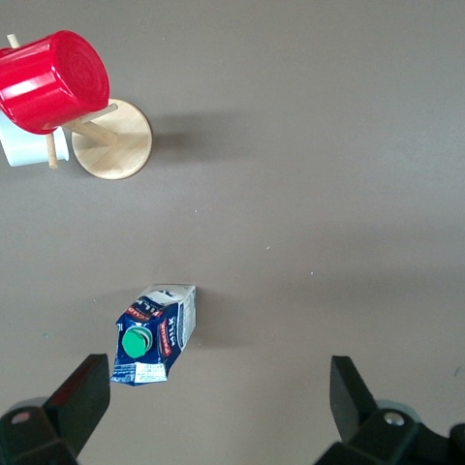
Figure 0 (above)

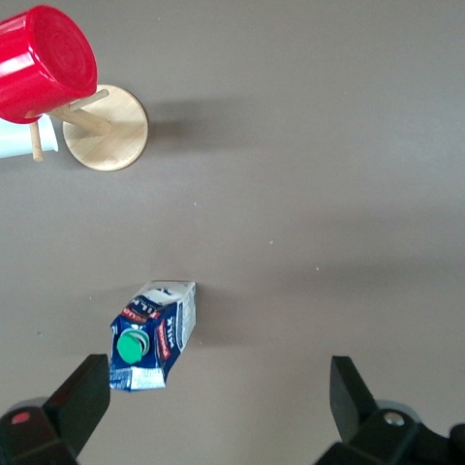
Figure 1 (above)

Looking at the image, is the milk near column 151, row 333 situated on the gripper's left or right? left
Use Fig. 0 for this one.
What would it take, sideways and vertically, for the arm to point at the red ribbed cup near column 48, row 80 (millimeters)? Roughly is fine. left 144 millimeters / up 175 millimeters
